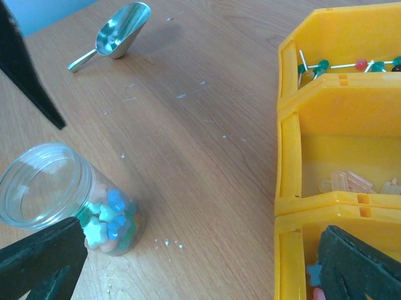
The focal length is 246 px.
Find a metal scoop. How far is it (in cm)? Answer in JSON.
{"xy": [120, 34], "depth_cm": 43.5}
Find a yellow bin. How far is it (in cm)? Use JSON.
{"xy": [314, 93], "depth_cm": 23.7}
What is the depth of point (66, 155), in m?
0.194
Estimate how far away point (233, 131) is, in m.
0.317
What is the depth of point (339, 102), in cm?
23.9
